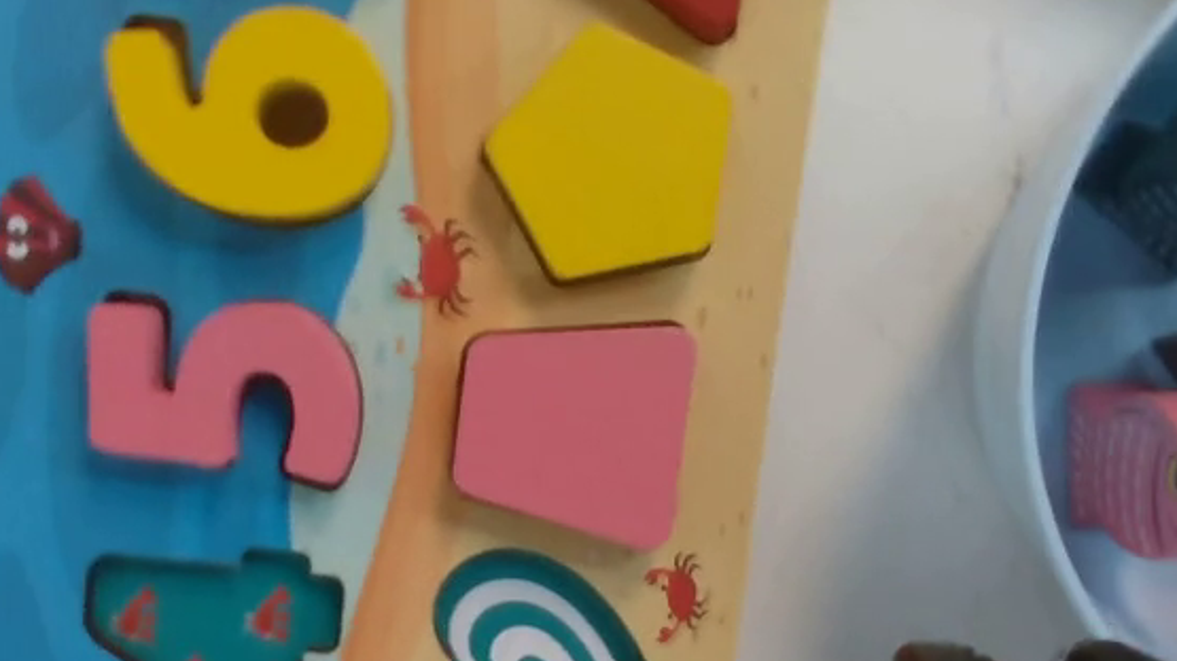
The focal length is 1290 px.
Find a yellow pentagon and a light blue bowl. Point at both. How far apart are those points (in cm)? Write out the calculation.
Yellow pentagon: at (605, 157), depth ≈ 18.2 cm
Light blue bowl: at (1076, 306), depth ≈ 19.7 cm
Offset across the image ≈ 7.4 cm
Depth offset = 19.7 − 18.2 = 1.5 cm
Total distance = √(offset across the image² + depth offset²) = √(7.4² + 1.5²) = 7.6 cm
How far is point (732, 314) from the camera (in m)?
0.193
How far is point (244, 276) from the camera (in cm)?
18.9
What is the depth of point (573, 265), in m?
0.184
